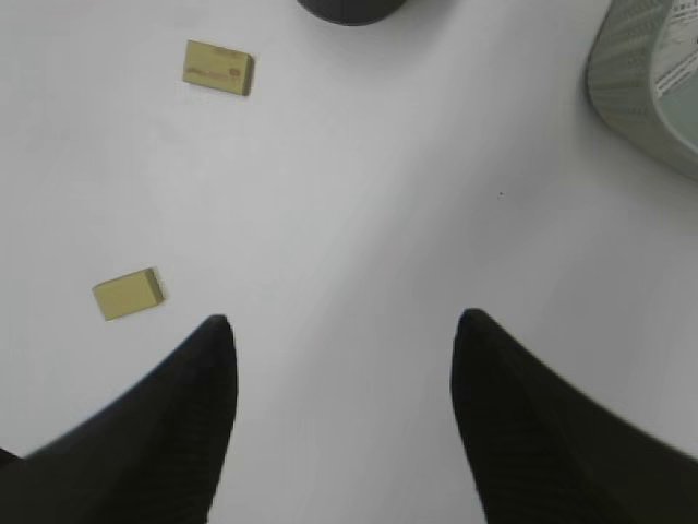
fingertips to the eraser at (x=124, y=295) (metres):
0.228
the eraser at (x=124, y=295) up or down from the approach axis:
down
